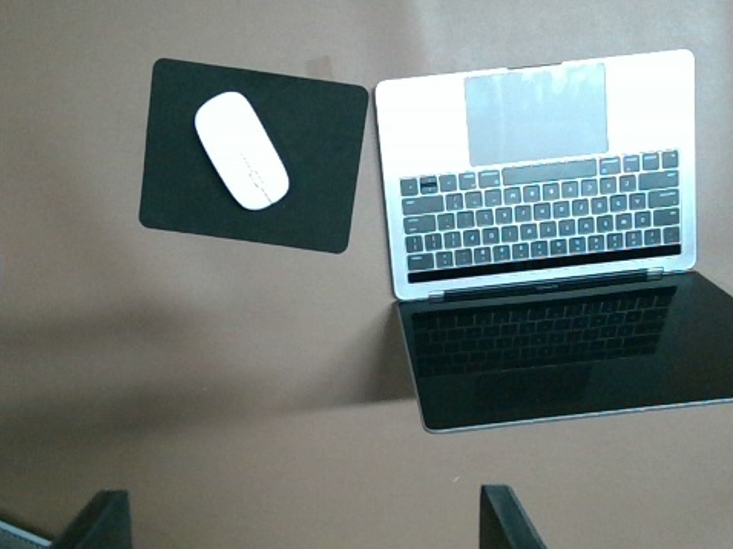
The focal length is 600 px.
Say someone nudges the laptop straight toward the middle of the picture. Would it slide right or left?
A) right
B) left
B) left
Gust hitting the laptop on its outward-facing side: would it move left or right in the photo?
A) left
B) right
A) left
